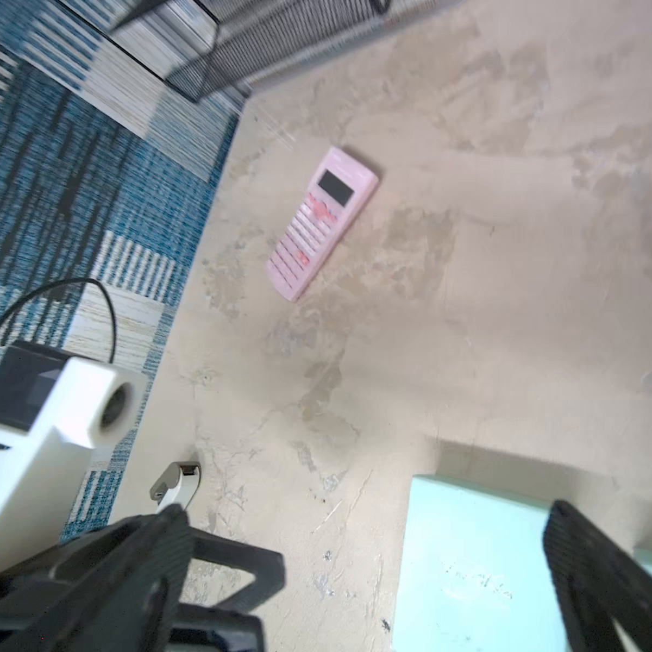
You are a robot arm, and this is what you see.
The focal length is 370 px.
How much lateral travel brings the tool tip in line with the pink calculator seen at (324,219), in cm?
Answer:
Left: 5 cm.
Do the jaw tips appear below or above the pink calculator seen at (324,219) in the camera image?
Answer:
Below.
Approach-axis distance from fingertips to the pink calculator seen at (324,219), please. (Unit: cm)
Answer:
34 cm.
